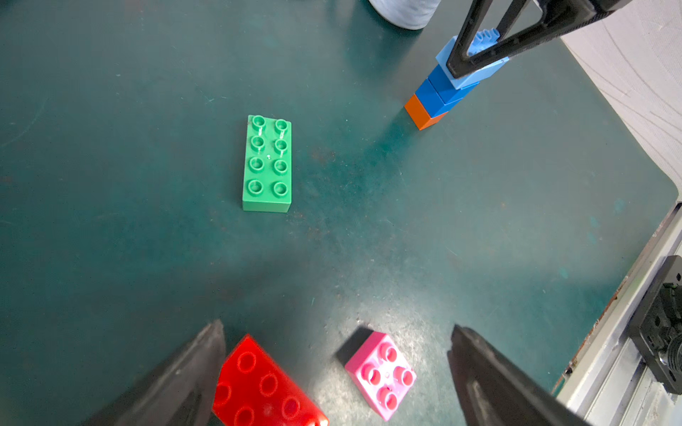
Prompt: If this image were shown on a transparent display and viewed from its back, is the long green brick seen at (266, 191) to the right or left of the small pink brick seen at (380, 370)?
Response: right

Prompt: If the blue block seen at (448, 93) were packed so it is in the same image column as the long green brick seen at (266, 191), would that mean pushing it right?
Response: no

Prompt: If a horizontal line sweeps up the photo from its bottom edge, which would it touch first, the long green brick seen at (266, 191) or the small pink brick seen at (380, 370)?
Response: the small pink brick

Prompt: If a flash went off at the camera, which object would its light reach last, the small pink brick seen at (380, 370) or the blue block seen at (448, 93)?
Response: the blue block

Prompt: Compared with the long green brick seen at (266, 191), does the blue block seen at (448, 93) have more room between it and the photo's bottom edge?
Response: yes

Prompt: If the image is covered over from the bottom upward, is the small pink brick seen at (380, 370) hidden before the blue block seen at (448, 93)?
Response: yes

